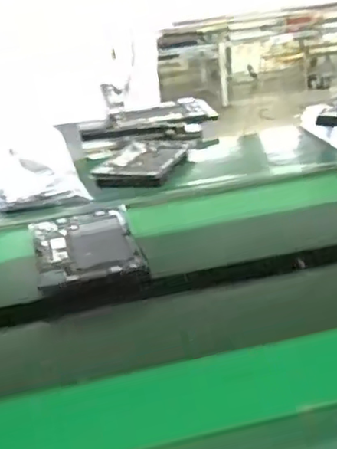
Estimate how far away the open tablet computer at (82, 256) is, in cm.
101.8
